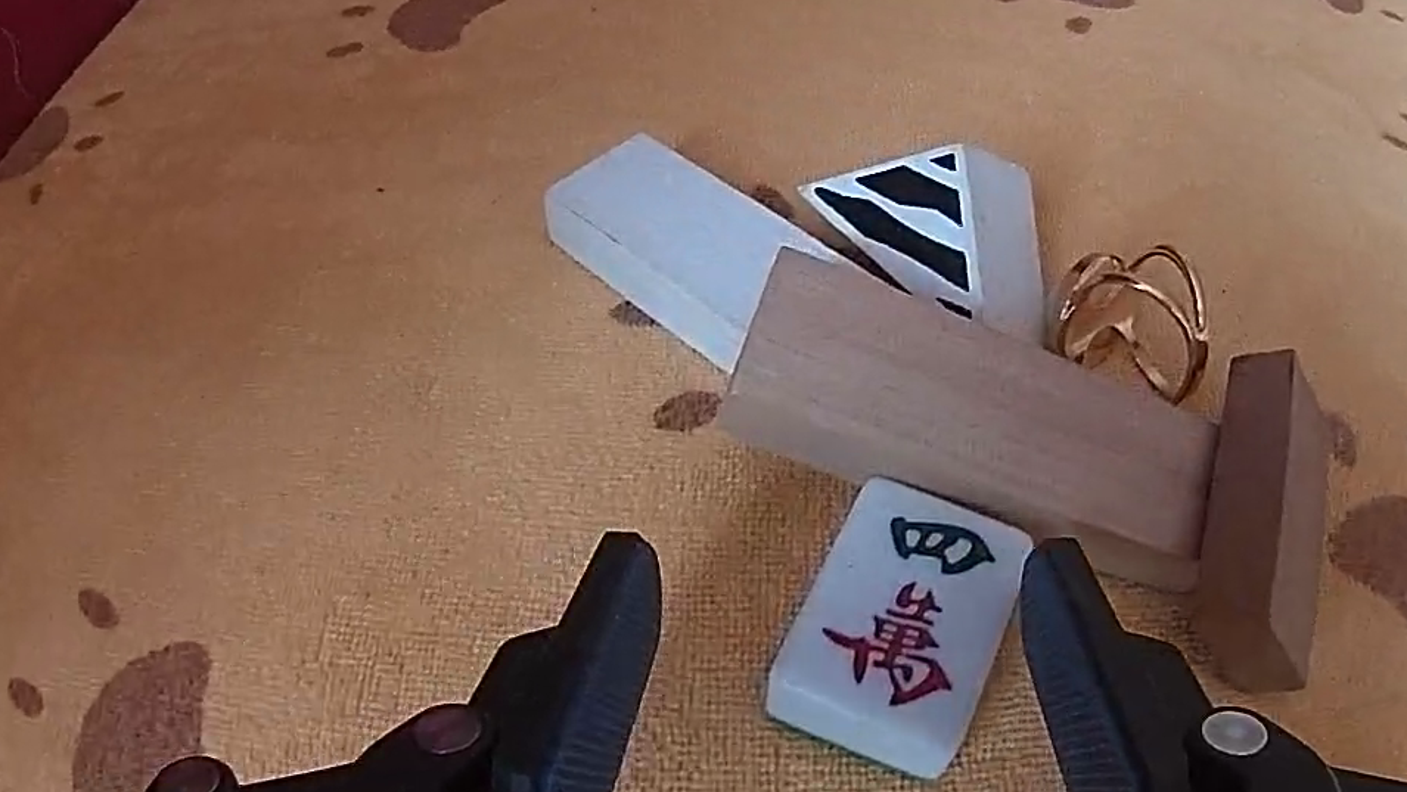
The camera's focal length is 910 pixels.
Could you tell me the width of the white block near (887,655)? 2.8 centimeters.
What's the camera's distance to the long pale wooden block near (853,381)? 14.1 centimeters.
